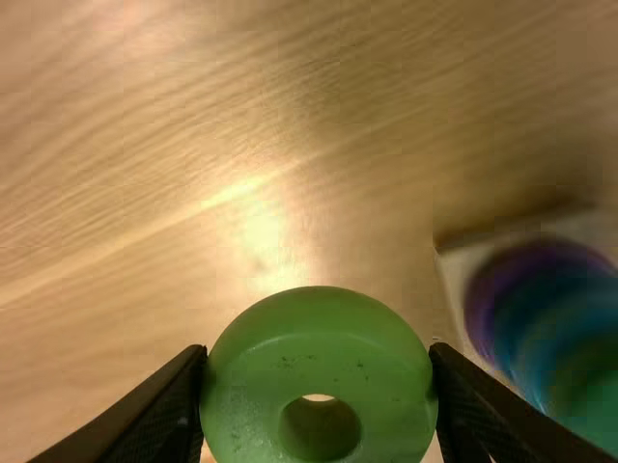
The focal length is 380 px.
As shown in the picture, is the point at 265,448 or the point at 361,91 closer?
the point at 265,448

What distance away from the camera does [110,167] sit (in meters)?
0.207

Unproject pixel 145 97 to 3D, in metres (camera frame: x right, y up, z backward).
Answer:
(-0.086, 0.068, -0.193)

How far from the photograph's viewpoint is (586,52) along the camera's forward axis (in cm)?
18.0

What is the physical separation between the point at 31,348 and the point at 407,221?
26.2cm

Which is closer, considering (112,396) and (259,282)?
(259,282)

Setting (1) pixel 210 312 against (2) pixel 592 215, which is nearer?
(2) pixel 592 215

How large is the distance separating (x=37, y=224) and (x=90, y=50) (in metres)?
0.106

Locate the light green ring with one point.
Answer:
[261,338]

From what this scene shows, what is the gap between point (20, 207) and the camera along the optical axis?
0.711 ft

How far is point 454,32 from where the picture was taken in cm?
17.9

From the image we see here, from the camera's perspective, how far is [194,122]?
0.197 m

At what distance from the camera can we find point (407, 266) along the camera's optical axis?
224 millimetres

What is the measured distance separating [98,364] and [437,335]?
229 mm

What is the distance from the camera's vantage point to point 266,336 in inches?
2.87

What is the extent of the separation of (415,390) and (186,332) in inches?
8.01

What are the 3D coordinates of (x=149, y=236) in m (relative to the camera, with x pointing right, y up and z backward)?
(-0.096, -0.004, -0.221)

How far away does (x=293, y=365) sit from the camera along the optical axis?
7.2 centimetres
